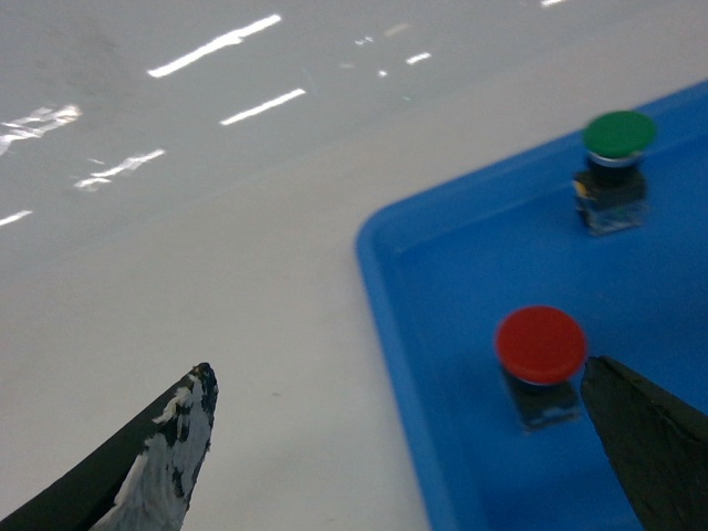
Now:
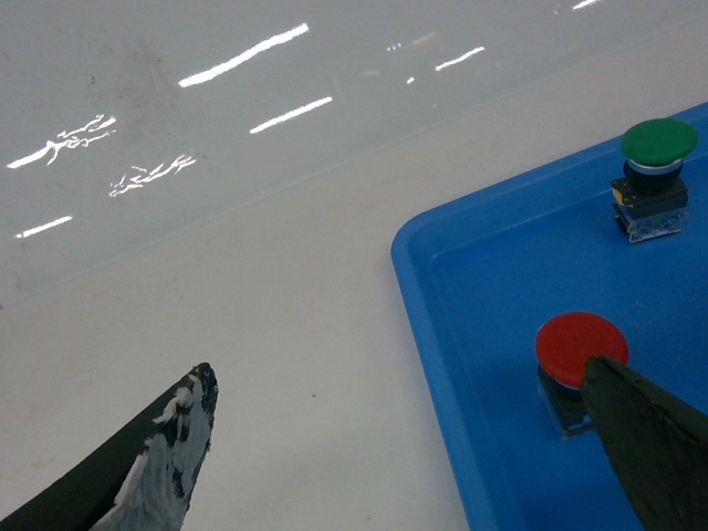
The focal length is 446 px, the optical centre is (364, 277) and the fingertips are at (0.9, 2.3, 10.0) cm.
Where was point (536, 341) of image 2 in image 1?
[497, 336]
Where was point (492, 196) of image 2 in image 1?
[458, 188]
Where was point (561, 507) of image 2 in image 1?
[522, 502]
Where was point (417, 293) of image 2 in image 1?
[380, 288]
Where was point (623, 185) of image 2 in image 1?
[585, 177]
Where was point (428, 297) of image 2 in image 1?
[391, 291]
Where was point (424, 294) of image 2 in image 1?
[387, 289]
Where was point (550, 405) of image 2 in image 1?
[512, 400]
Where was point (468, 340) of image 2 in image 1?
[432, 335]
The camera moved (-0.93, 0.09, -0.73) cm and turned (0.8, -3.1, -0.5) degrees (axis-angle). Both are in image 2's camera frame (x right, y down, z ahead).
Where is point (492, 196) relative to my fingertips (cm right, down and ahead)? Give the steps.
Match in image 1: (458, 188)
Lens distortion: small
With the camera's turn undone = (458, 188) rotated by (-0.8, 3.1, 0.5) degrees = (484, 194)
Parallax in x = 484 - 492 = -8 px, too small to triangulate
Depth ~ 33.9 cm
Right of the camera ~ 9.8 cm
Down from the camera ~ -6.3 cm
From the fingertips = (right, down, depth) - fingertips = (9.8, -6.3, 33.9) - (0.9, 2.3, 10.0) = (8.9, -8.6, 23.9) cm
Is that point where the fingertips would close? no
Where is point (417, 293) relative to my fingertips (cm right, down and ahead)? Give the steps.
Match in image 1: (380, 288)
Lens distortion: small
With the camera's turn undone = (380, 288) rotated by (-0.8, 3.1, 0.5) degrees = (404, 295)
Parallax in x = 404 - 417 = -13 px
Pixels from centre = 404 - 364 = 40 px
Depth = (focal length * move right - pixels from centre * move ahead) / parallax = (446 * (-0.93) - 40 * (-0.73)) / (-13) = (-414.78 - (-29.2)) / (-13) = -385.58 / (-13) = 29.7 cm
Right of the camera = (x - centre x) * depth / focal length = (417 - 364) * 29.7 / 446 = 3.5 cm
Down from the camera = (y - centre y) * depth / focal length = (293 - 277) * 29.7 / 446 = 1.1 cm
From the fingertips = (right, down, depth) - fingertips = (3.5, 1.1, 29.7) - (0.9, 2.3, 10.0) = (2.6, -1.2, 19.7) cm
Is that point where the fingertips would close? no
